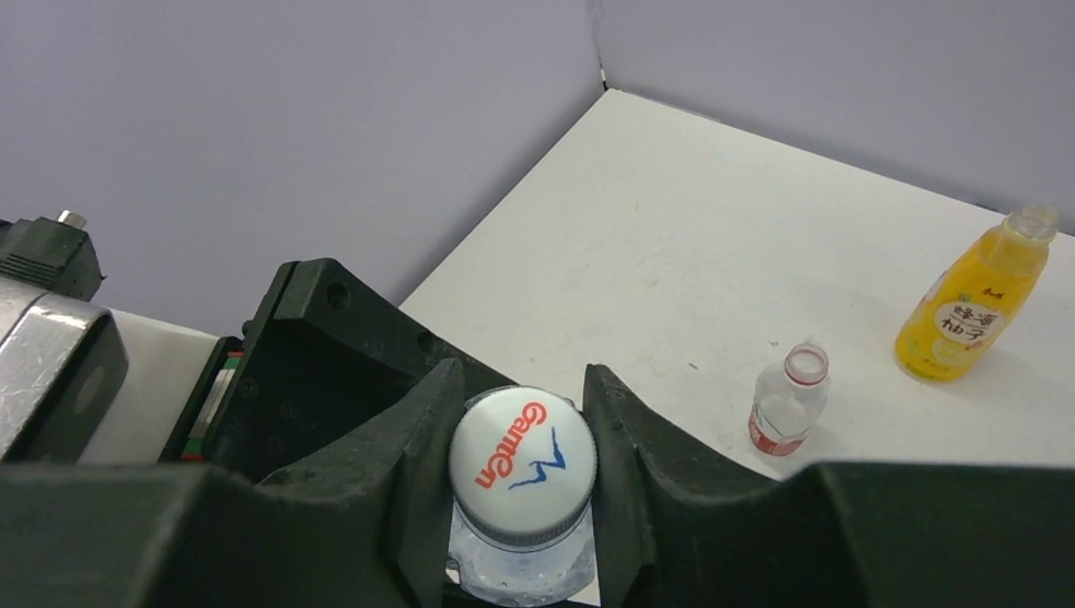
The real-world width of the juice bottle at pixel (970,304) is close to 6 cm.
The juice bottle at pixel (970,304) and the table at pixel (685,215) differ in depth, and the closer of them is the juice bottle.
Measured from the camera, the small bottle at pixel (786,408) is 47 cm away.
